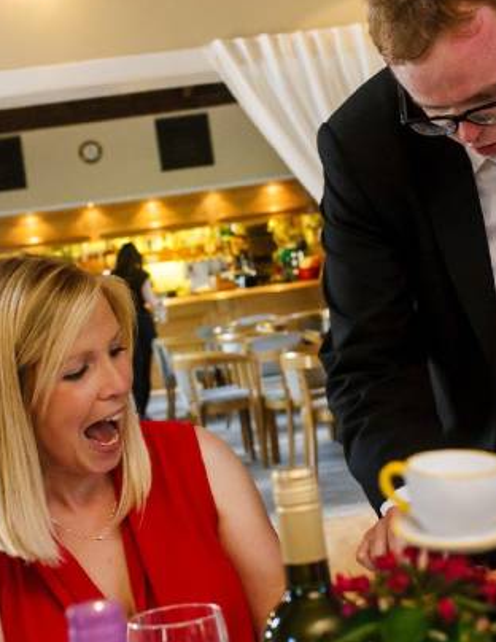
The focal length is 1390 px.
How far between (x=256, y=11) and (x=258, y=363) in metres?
3.43

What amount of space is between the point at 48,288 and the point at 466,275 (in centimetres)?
65

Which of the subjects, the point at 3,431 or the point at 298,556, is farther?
the point at 3,431

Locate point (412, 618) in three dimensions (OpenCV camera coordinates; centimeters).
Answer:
(10, 18, 84)

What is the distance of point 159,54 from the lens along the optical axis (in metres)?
7.40

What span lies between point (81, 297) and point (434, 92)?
2.01 ft

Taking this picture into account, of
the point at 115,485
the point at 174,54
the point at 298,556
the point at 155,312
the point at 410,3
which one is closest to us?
the point at 298,556

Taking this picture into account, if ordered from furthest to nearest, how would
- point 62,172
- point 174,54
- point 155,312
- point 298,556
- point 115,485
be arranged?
point 62,172 > point 155,312 > point 174,54 > point 115,485 > point 298,556

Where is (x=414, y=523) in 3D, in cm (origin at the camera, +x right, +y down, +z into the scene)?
(11, 13, 90)

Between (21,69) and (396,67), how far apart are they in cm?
571

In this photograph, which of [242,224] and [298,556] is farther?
[242,224]

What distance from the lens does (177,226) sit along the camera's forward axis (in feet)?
58.8

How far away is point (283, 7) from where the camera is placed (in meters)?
7.48

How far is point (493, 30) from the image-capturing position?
1863 mm

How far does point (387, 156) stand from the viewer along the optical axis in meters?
2.25

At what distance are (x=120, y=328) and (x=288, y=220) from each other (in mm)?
16009

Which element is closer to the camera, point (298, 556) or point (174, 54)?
point (298, 556)

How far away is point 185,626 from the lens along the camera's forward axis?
1326 millimetres

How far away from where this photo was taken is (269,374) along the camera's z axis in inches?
593

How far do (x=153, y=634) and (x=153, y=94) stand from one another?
15.6 meters

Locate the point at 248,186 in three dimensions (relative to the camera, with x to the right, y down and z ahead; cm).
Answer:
(1, -172, 1781)

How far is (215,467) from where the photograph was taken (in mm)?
2272

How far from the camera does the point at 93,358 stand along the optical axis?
82.7 inches
